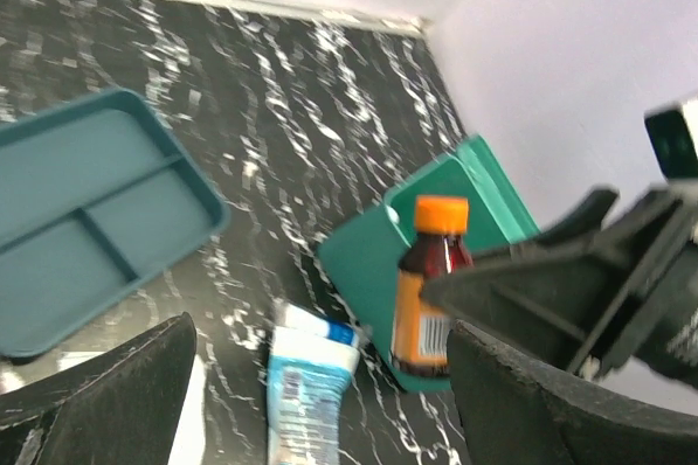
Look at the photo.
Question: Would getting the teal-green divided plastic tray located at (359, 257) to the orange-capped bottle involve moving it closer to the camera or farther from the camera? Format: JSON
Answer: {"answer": "closer"}

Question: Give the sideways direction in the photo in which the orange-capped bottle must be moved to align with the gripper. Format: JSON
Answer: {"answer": "left"}

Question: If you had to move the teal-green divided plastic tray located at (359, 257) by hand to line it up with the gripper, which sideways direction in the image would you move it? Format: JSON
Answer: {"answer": "left"}

